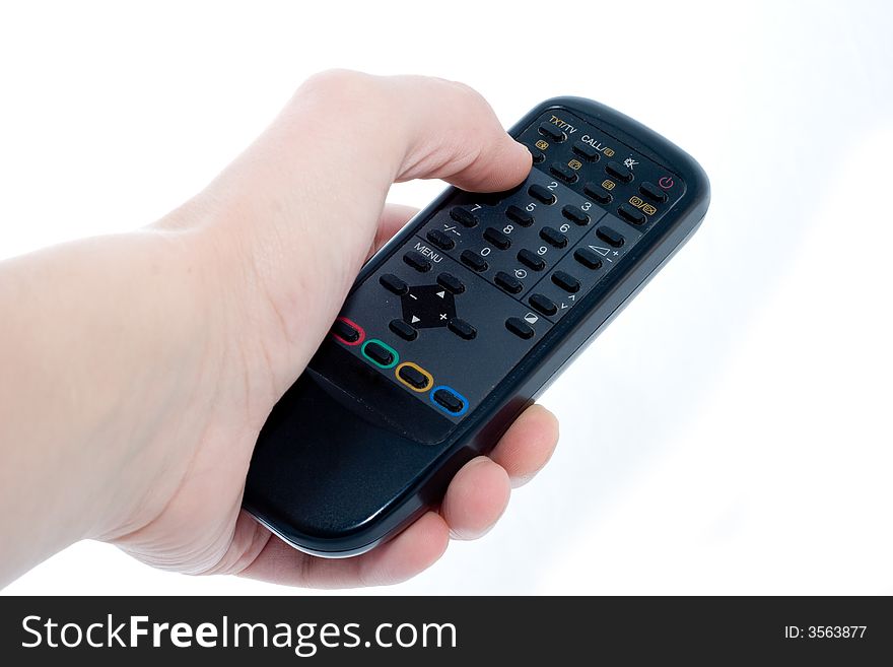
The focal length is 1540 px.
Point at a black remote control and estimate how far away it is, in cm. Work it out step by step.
Pixel: (468, 325)
Edges: (273, 528), (655, 134)
Apparent size = √((655 − 273)² + (528 − 134)²) = 549 px
Real size ≈ 16.5 cm
Depth = focal length × real size / apparent size = 1540 × 16.5 / 549 = 46.3 cm
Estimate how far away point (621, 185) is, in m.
0.486
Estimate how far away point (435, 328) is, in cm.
46.1
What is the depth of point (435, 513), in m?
0.456
